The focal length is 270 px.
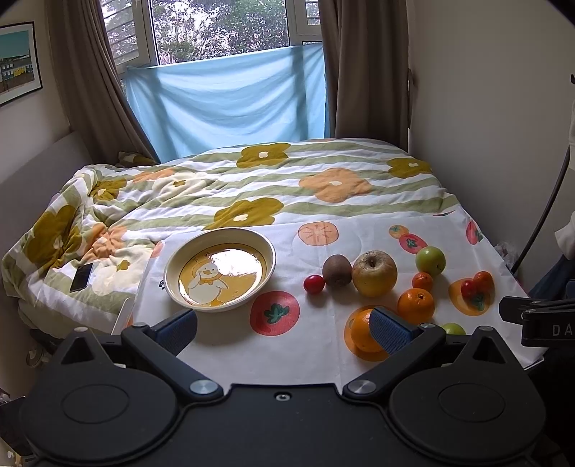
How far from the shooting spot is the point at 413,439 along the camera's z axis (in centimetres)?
4.1

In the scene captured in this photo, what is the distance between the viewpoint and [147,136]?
1.54 metres

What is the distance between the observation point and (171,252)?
534 mm

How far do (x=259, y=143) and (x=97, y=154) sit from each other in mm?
1154

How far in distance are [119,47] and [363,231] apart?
1.87 meters

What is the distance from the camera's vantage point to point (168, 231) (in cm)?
92.5

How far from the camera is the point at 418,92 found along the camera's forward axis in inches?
47.15

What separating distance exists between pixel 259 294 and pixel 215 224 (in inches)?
21.77

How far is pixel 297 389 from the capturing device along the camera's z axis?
0.06 meters

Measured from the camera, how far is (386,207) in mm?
903

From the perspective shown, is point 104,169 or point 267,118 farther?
point 267,118

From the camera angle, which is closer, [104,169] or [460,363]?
[460,363]

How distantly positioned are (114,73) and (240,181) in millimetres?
1177

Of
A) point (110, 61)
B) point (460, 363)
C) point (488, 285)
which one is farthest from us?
point (110, 61)

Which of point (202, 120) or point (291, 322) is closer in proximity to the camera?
point (291, 322)

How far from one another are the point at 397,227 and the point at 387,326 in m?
0.47

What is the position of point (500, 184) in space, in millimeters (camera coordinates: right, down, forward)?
(855, -259, 775)

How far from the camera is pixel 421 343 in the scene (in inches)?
3.21

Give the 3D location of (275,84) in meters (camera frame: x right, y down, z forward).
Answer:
(-0.047, -1.033, 1.456)

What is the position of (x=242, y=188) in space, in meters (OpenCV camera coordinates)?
(-0.170, -0.254, 1.093)

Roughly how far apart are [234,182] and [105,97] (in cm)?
114.3

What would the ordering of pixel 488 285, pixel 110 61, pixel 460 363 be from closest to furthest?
pixel 460 363
pixel 488 285
pixel 110 61

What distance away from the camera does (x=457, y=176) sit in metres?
1.06
